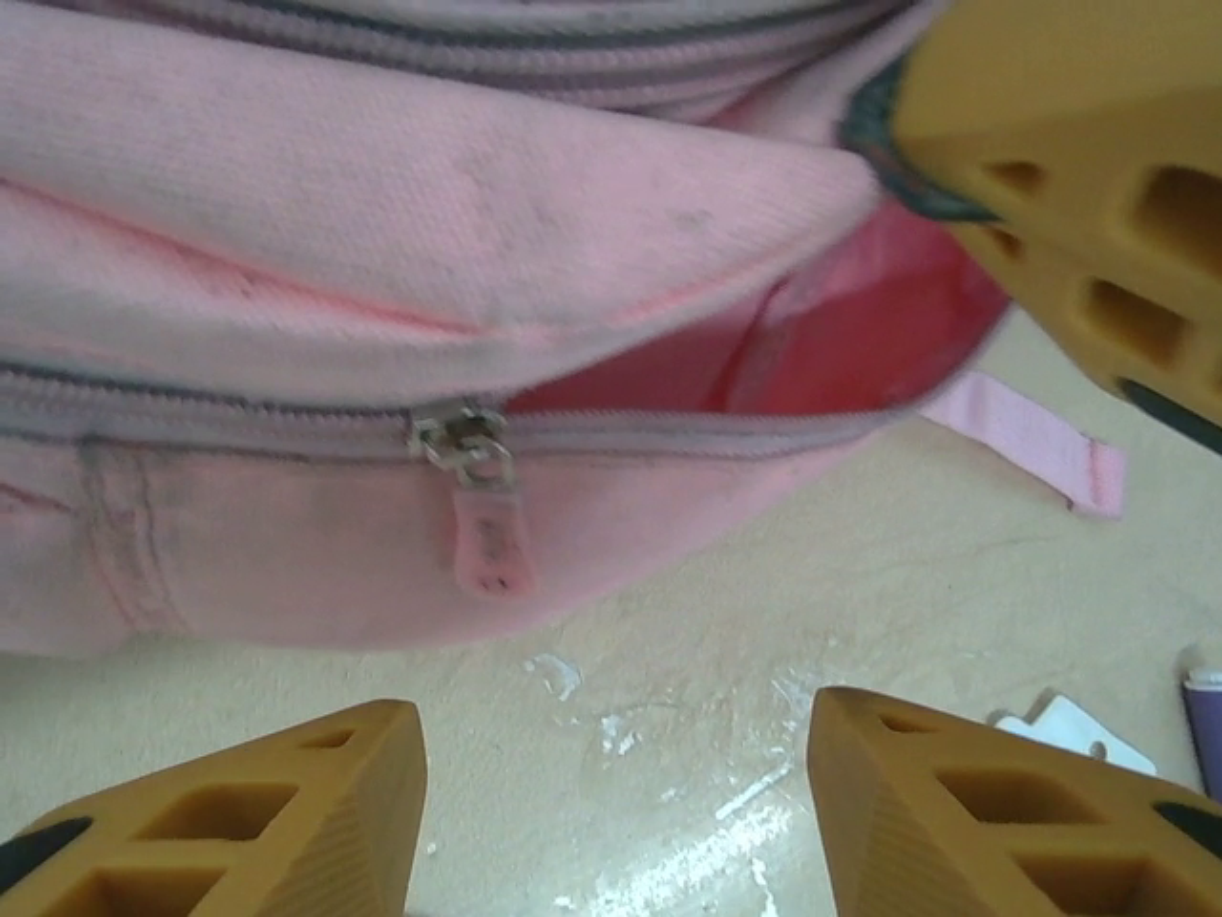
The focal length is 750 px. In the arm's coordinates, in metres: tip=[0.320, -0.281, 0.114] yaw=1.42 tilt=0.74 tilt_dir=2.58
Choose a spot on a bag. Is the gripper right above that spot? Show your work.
Bag: at (440, 335)
Where the gripper would land: (474, 670)
Error right in the image ≈ -0.025 m
Error up in the image ≈ 0.041 m
Image right, in the arm's axes = (cos(yaw), sin(yaw)) = (cos(1.42), sin(1.42)) = (0.150, 0.989)
Image up, in the arm's axes = (-sin(yaw), cos(yaw)) = (-0.989, 0.150)
Move = error right × image right + error up × image up = -0.025 × (0.150, 0.989) + 0.041 × (-0.989, 0.150) = (-0.044, -0.019) m
New position = tip + move = (0.320, -0.281) + (-0.044, -0.019) = (0.276, -0.300) m
Distance to move = √((-0.044)² + (-0.019)²) = 0.048 m
Lined up (within 0.02 m)? 0.048 ≥ 0.02, so no
